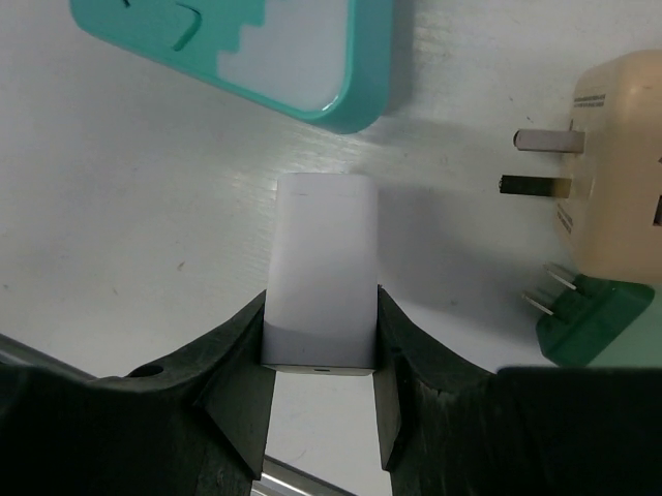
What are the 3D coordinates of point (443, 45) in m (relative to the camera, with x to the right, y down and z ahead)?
(0.039, -0.075, 0.151)

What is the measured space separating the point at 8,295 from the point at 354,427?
10.31 inches

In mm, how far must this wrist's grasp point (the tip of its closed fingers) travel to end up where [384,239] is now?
46

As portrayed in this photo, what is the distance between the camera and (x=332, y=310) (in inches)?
4.37

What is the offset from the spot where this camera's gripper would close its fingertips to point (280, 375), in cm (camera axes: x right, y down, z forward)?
(-2.7, 5.3, 7.6)

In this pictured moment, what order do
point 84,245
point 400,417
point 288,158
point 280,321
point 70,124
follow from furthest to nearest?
point 84,245 → point 70,124 → point 288,158 → point 280,321 → point 400,417

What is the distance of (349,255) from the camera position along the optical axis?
11.6 centimetres

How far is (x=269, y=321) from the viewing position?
11.6cm

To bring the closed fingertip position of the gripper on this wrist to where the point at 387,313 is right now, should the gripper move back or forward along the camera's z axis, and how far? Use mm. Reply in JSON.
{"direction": "back", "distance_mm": 35}

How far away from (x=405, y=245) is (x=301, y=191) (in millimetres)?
73

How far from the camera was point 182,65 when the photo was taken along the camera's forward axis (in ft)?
0.47

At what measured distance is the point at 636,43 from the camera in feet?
0.43

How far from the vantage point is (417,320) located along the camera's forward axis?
7.41 inches

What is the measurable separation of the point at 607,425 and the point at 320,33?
0.12m

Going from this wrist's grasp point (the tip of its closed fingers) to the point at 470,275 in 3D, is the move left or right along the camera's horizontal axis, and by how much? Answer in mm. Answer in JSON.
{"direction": "right", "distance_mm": 61}

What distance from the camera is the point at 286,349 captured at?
109mm

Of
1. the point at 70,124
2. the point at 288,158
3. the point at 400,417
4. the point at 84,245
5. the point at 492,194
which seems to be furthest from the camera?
the point at 84,245

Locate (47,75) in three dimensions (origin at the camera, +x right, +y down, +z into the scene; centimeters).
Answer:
(-15.7, -9.2, 21.7)

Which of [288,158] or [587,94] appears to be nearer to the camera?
[587,94]

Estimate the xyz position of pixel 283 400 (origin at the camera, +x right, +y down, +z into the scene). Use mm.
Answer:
(-31, 88, 231)

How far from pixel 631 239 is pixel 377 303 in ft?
0.22

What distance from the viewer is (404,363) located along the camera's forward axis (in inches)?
3.16

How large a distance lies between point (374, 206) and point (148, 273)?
0.17 meters

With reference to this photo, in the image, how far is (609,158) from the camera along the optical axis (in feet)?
0.32

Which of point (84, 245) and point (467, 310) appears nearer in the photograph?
point (467, 310)

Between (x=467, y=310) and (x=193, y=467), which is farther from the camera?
(x=467, y=310)

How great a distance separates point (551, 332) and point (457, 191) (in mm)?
65
